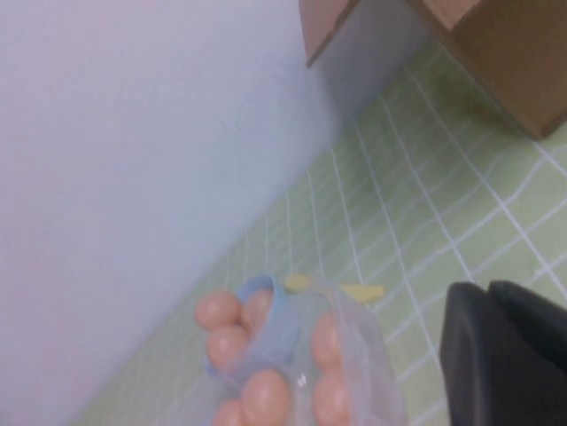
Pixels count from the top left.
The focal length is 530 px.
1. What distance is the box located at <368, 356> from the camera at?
About 37.3 centimetres
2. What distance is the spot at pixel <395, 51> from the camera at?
About 69.9 centimetres
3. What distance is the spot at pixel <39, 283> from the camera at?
About 88.1 centimetres
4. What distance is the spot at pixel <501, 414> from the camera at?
About 6.5 centimetres
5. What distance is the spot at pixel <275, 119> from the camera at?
About 75.5 centimetres
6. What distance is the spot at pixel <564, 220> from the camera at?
About 34.7 centimetres
